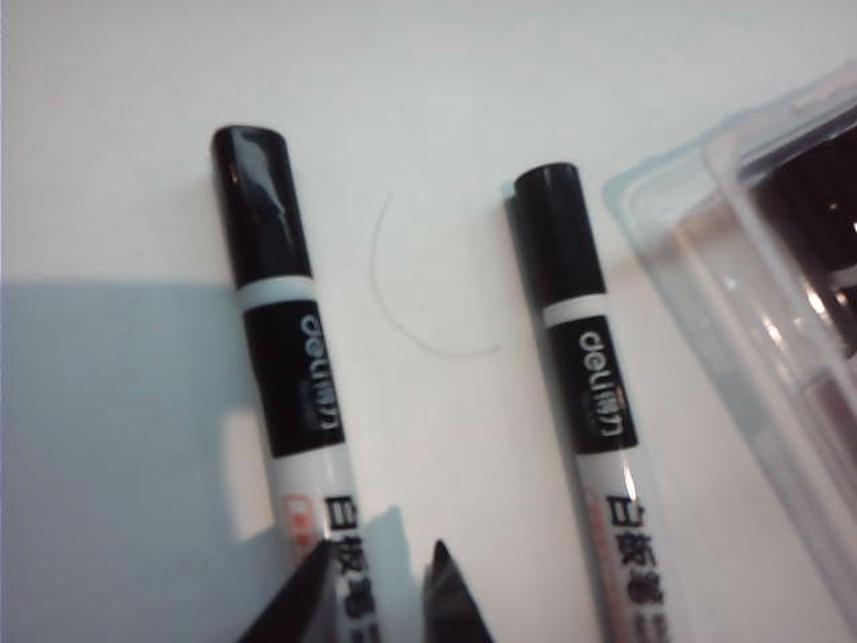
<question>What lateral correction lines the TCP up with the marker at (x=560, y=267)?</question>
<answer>right by 3.5 cm</answer>
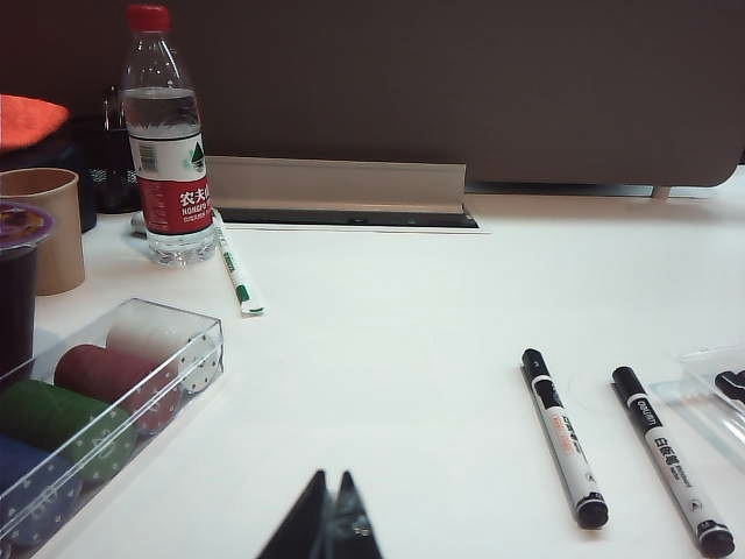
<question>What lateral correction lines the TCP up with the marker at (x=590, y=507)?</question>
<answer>right by 11.6 cm</answer>
